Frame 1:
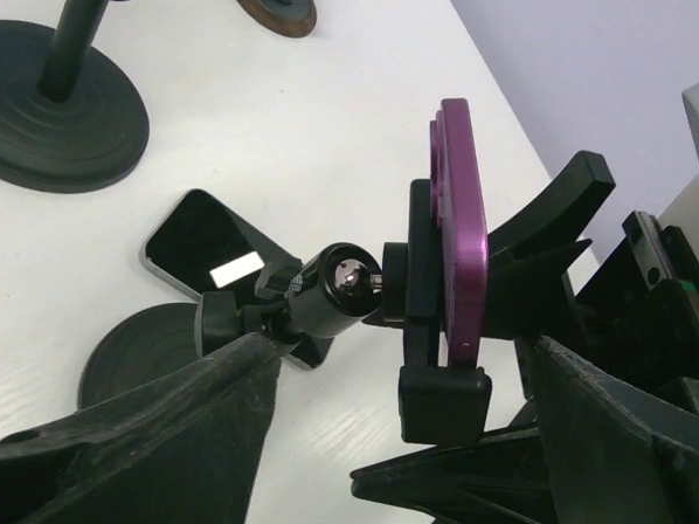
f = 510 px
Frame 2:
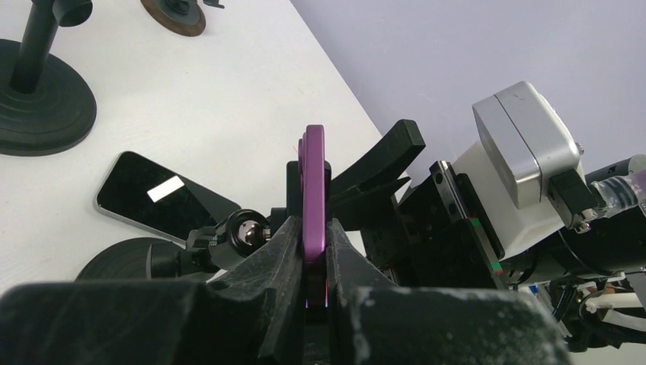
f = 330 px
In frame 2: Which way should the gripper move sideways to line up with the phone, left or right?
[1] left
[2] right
1
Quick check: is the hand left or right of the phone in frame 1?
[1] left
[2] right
2
